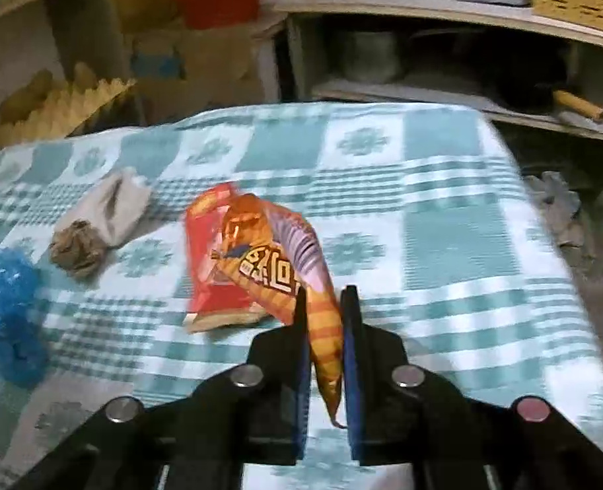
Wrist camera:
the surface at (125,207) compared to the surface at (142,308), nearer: the surface at (142,308)
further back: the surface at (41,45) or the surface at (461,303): the surface at (41,45)
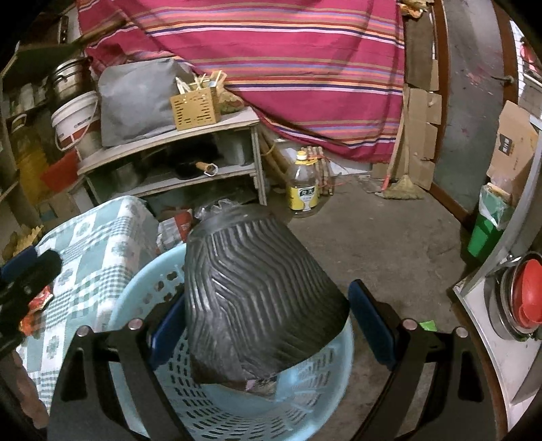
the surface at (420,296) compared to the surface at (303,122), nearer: the surface at (420,296)
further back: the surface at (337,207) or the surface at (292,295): the surface at (337,207)
